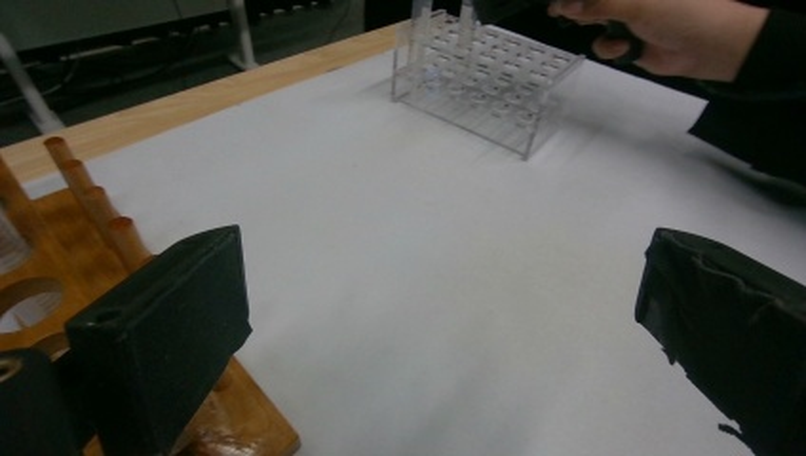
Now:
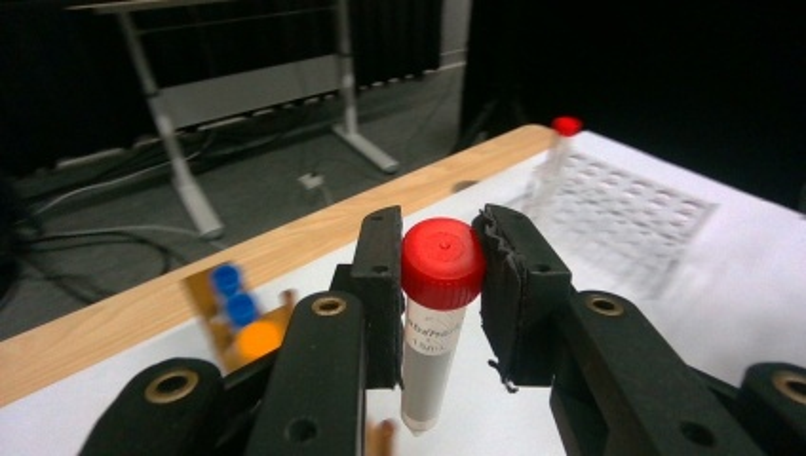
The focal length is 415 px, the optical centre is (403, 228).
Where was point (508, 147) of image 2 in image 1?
[393, 36]
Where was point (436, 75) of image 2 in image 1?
[342, 2]
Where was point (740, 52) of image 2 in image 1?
out of view
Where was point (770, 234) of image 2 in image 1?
[641, 104]
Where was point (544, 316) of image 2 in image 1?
on the gripper
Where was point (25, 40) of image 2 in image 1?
out of view
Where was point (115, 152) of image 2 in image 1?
out of view
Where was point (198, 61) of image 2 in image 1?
out of view
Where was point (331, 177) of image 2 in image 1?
hidden
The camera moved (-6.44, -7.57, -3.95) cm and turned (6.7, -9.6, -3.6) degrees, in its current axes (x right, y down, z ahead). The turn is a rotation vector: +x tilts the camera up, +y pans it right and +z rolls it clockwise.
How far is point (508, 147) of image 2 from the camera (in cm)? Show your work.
Same point in image 1: (393, 36)
Lens distortion: small
Without the rotation = (393, 36) rotated by (-6.7, 9.6, 3.6) degrees = (472, 92)
Parallax in y = 92 - 147 = -55 px
Pixels from centre = 92 - 228 = -136 px
Depth = (focal length * move down - pixels from centre * move ahead) / parallax = (415 * (-7.57) - (-136) * (-3.95)) / (-55) = (-3141.55 - 537.2) / (-55) = -3678.75 / (-55) = 66.9 cm
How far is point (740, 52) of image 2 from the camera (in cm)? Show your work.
Same point in image 1: out of view, so can't triangulate
Depth ≈ 90.6 cm
